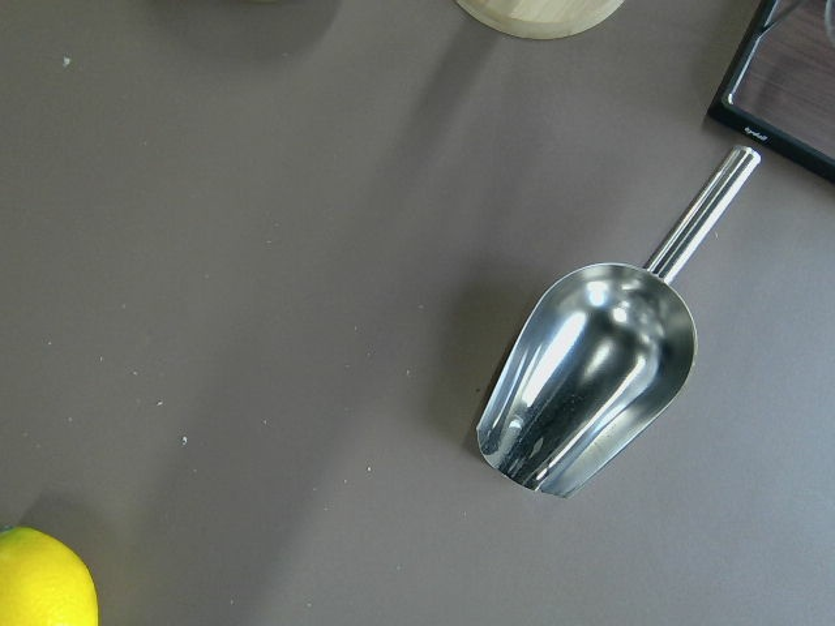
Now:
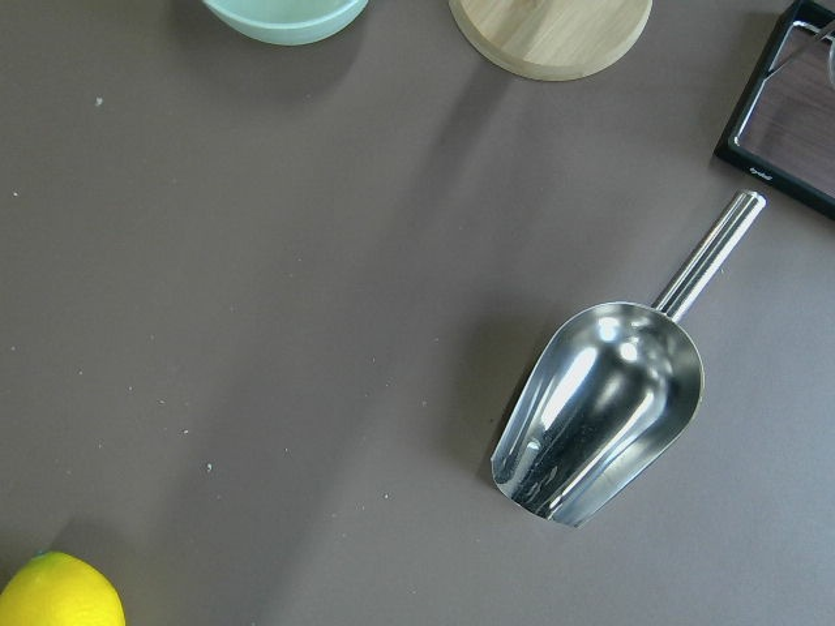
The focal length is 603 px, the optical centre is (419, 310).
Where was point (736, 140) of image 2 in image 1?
[730, 99]
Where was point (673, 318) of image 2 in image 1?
[665, 280]
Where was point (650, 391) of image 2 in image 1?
[641, 357]
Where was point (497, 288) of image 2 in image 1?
[483, 254]
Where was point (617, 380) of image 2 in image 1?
[607, 346]
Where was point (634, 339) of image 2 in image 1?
[625, 304]
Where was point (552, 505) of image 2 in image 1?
[539, 476]
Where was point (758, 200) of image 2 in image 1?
[752, 156]
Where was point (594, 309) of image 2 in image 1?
[581, 271]
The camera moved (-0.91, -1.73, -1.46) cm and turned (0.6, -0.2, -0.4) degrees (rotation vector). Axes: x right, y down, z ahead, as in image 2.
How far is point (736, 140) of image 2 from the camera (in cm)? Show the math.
In image 1: (730, 99)
Lens distortion: small
Without the rotation = (730, 99) rotated by (-0.6, 0.2, 0.4) degrees = (733, 108)
Parallax in y = 108 − 140 = -32 px
Pixels from centre = 108 − 310 = -202 px
Depth = (focal length × move down − pixels from centre × move ahead) ÷ parallax = (603 × (-1.73) − (-202) × (-1.46)) ÷ (-32) = (-1043.19 − 294.92) ÷ (-32) = -1338.11 ÷ (-32) = 41.8 cm
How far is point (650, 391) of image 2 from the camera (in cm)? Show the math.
In image 1: (641, 357)
Lens distortion: small
Without the rotation = (641, 357) rotated by (-0.6, 0.2, 0.4) degrees = (643, 365)
Parallax in y = 365 − 391 = -26 px
Pixels from centre = 365 − 310 = 55 px
Depth = (focal length × move down − pixels from centre × move ahead) ÷ parallax = (603 × (-1.73) − 55 × (-1.46)) ÷ (-26) = (-1043.19 − (-80.3)) ÷ (-26) = -962.89 ÷ (-26) = 37.0 cm
